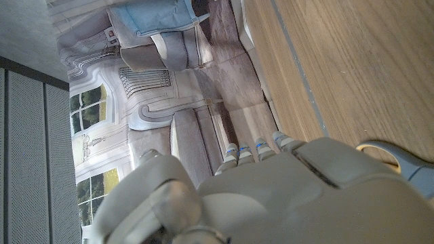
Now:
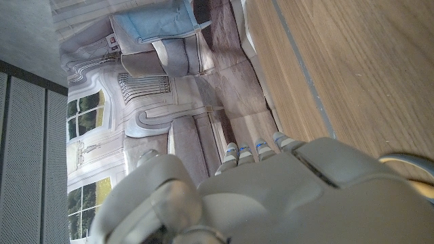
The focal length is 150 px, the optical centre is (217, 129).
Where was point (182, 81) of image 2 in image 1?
[182, 75]
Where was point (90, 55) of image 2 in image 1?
[89, 50]
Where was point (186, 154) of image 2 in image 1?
[188, 146]
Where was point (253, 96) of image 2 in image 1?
[251, 89]
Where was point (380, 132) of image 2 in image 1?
[360, 122]
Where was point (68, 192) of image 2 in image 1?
[77, 183]
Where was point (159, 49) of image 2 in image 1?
[158, 43]
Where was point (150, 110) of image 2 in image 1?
[152, 103]
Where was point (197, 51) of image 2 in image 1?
[196, 44]
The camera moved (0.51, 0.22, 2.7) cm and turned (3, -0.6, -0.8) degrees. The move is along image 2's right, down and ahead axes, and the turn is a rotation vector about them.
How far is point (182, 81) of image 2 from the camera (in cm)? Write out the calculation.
In image 1: (182, 75)
Lens distortion: small
Without the rotation = (182, 75) rotated by (-3, 0.6, 0.8) degrees = (185, 83)
Shift in x = 185 - 182 = 3 px, too small to triangulate
Estimated depth: about 61.1 cm
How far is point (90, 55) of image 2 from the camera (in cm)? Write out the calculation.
In image 1: (89, 50)
Lens distortion: small, but non-square pixels can throw off triangulation
Estimated depth: about 69.0 cm
